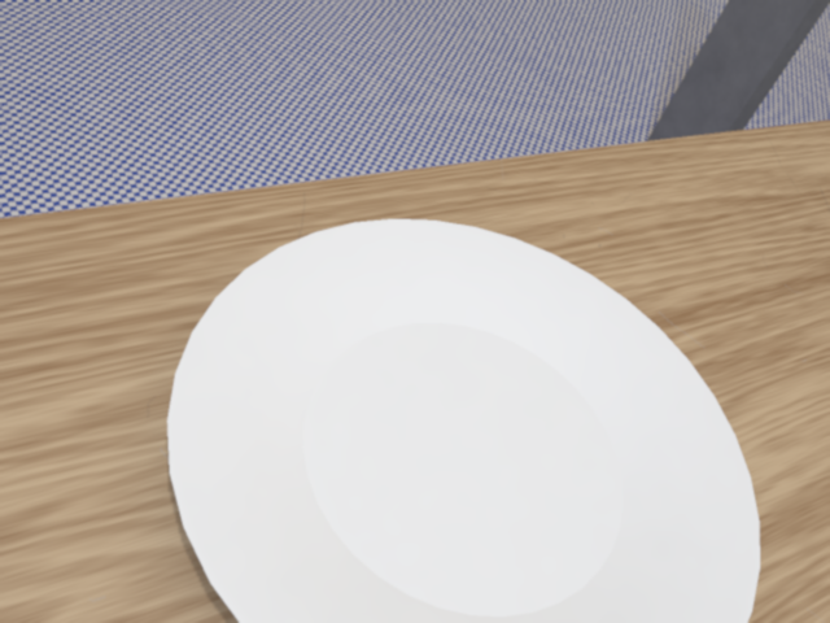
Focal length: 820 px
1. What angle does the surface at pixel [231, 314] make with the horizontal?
19 deg.
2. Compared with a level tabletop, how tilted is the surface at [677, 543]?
19 deg.
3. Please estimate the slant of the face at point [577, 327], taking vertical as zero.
71 deg.
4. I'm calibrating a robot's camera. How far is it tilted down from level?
46 deg.
